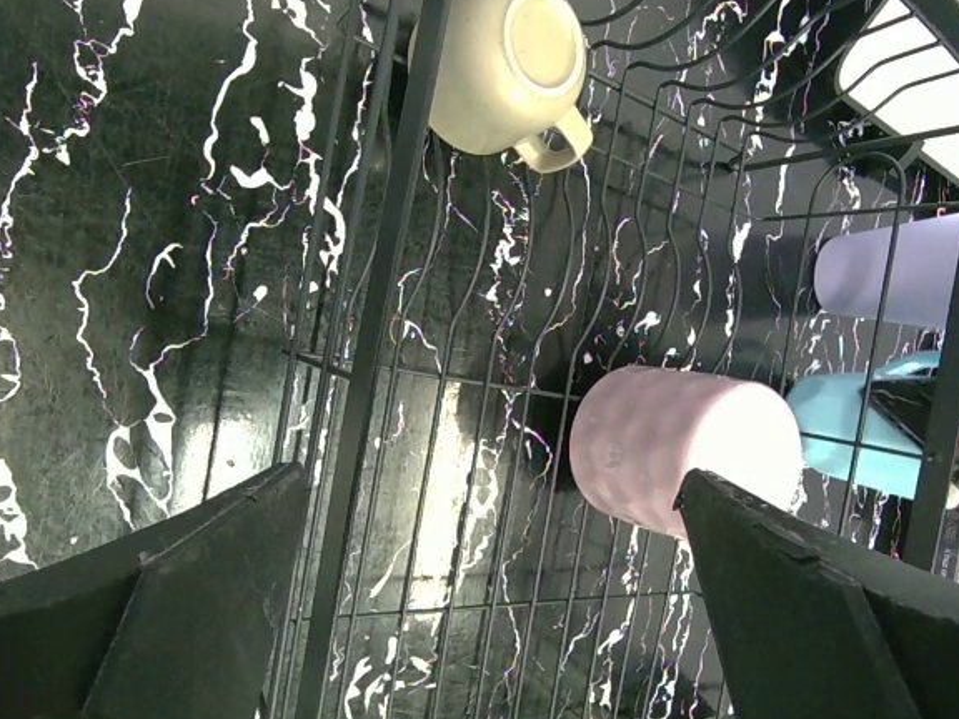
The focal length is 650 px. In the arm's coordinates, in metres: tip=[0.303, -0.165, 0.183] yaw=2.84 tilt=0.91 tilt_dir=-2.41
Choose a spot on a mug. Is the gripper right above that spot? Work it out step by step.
Mug: pixel (511, 59)
Where the gripper would land: (287, 395)
Offset right in the image ≈ 0.065 m
Offset up in the image ≈ 0.134 m
Image right, in the arm's axes = (cos(yaw), sin(yaw)) = (cos(2.84), sin(2.84)) = (-0.955, 0.297)
Image up, in the arm's axes = (-sin(yaw), cos(yaw)) = (-0.297, -0.955)
Move = offset right × image right + offset up × image up = 0.065 × (-0.955, 0.297) + 0.134 × (-0.297, -0.955) = (-0.102, -0.109) m
New position = tip + move = (0.303, -0.165) + (-0.102, -0.109) = (0.201, -0.274) m
Distance to move = √((-0.102)² + (-0.109)²) = 0.149 m
Lined up (within 0.02 m)? 0.149 ≥ 0.02, so no
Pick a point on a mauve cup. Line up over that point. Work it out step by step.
Mauve cup: pixel (648, 425)
Where the gripper would land: (287, 395)
Offset right in the image ≈ 0.150 m
Offset up in the image ≈ -0.014 m
Image right, in the arm's axes = (cos(yaw), sin(yaw)) = (cos(2.84), sin(2.84)) = (-0.955, 0.297)
Image up, in the arm's axes = (-sin(yaw), cos(yaw)) = (-0.297, -0.955)
Move = offset right × image right + offset up × image up = 0.150 × (-0.955, 0.297) + (-0.014) × (-0.297, -0.955) = (-0.139, 0.058) m
New position = tip + move = (0.303, -0.165) + (-0.139, 0.058) = (0.164, -0.107) m
Distance to move = √((-0.139)² + 0.058²) = 0.151 m
Lined up before moving (within 0.02 m)? 0.151 ≥ 0.02, so no
